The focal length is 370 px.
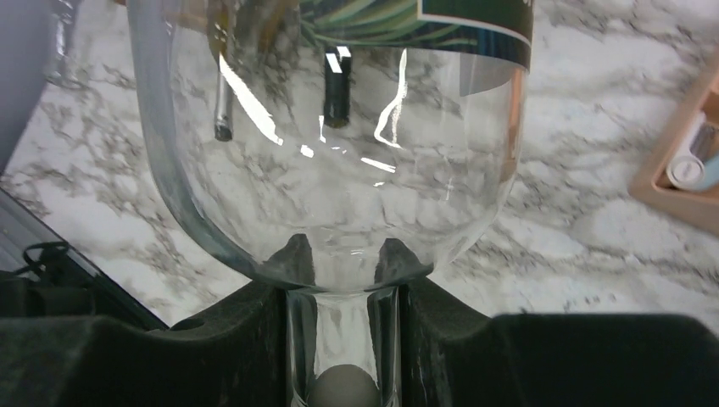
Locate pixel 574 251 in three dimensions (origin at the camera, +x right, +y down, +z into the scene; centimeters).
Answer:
(18.7, 4.0, 32.0)

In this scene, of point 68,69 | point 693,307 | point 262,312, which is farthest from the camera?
point 68,69

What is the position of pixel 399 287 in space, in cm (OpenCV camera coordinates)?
(1.0, 2.2, 10.1)

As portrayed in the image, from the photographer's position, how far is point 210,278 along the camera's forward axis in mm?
417

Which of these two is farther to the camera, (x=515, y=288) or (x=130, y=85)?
(x=130, y=85)

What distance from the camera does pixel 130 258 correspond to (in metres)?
0.450

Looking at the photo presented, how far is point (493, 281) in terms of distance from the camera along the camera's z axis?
1.104 ft

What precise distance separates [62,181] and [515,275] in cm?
57.7

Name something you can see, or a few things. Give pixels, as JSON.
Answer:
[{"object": "wine bottle", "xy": [339, 170]}, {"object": "green leaf-patterned label", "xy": [374, 21]}]

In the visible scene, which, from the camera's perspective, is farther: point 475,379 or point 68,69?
point 68,69

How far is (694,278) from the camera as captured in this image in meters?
0.295

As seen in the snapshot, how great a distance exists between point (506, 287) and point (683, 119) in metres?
0.191

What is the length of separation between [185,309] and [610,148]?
467 mm

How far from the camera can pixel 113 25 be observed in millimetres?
494

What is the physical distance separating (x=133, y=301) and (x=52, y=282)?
0.125 metres

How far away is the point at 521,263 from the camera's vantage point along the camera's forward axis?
13.04 inches

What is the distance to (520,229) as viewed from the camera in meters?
0.334

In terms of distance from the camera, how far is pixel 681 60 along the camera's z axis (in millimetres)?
312
